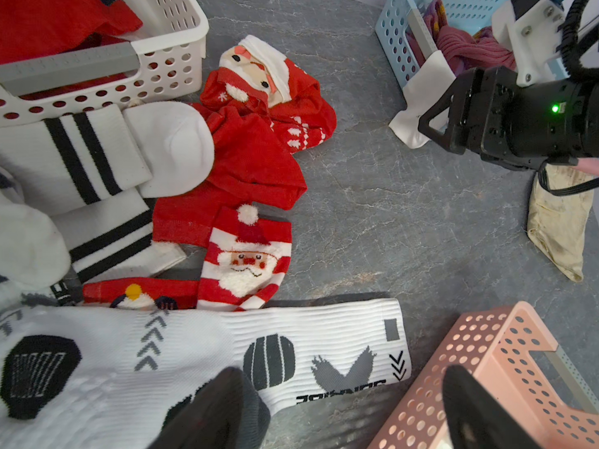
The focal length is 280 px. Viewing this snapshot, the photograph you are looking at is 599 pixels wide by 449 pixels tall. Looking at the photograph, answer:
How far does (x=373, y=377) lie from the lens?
280 millimetres

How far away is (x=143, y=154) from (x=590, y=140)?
0.336 metres

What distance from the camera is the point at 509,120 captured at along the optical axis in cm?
19.0

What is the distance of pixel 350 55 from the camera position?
39.9 cm

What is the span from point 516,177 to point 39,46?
1.949 feet

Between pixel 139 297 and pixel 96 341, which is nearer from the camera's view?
pixel 96 341

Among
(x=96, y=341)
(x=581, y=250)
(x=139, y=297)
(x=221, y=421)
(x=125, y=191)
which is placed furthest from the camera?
(x=581, y=250)

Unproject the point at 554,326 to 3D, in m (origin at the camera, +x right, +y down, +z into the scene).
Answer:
(0.385, 0.145, 0.372)

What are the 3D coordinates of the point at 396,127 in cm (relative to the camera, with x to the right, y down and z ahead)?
(13.6, -12.8, 37.6)

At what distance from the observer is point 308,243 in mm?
311

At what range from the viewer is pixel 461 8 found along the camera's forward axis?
0.448m

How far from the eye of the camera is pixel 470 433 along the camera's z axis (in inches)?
2.72

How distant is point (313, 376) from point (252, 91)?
10.85 inches

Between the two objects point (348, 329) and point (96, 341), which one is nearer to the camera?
point (96, 341)

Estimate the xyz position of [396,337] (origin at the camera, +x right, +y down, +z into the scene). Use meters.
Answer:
(0.107, 0.116, 0.293)

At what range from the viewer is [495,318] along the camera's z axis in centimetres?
27.3

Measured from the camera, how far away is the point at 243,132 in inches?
11.23

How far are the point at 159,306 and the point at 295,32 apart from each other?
1.157ft

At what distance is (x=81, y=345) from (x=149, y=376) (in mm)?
48

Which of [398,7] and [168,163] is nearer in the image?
[168,163]

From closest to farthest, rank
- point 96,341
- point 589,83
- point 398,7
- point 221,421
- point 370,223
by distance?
point 221,421, point 589,83, point 96,341, point 370,223, point 398,7

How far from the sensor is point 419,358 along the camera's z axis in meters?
0.308

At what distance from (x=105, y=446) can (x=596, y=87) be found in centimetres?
35.8
